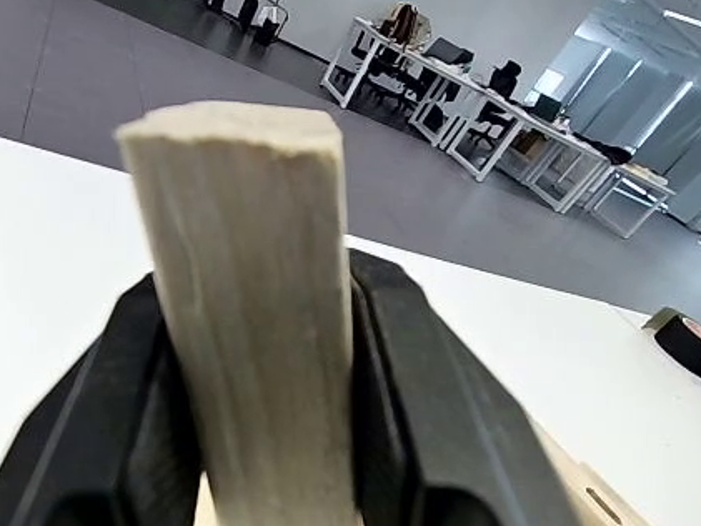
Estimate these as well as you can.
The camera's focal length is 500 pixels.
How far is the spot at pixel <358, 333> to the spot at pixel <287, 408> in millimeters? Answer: I get 15 millimeters.
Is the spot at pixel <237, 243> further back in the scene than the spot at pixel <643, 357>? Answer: no
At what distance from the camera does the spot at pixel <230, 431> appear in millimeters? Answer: About 71 millimeters.
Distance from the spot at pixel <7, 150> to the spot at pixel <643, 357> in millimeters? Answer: Best guess: 832 millimeters.
